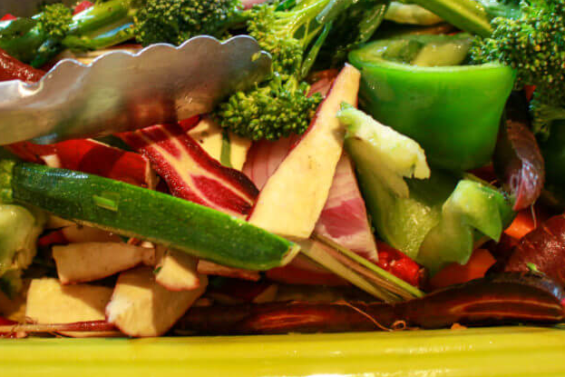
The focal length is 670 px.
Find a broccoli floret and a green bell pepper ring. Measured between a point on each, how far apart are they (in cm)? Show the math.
Broccoli floret: pixel (323, 11), depth ≈ 28.3 cm
Green bell pepper ring: pixel (434, 95), depth ≈ 25.9 cm
Offset in the image plane ≈ 5.4 cm
Depth offset = 28.3 − 25.9 = 2.4 cm
Straight-line distance = √(offset in the image plane² + depth offset²) = √(5.4² + 2.4²) = 5.9 cm
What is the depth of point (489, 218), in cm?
25.0
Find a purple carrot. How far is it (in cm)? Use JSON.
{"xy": [384, 314], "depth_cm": 26.8}
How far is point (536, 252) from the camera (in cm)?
27.1
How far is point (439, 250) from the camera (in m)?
0.265
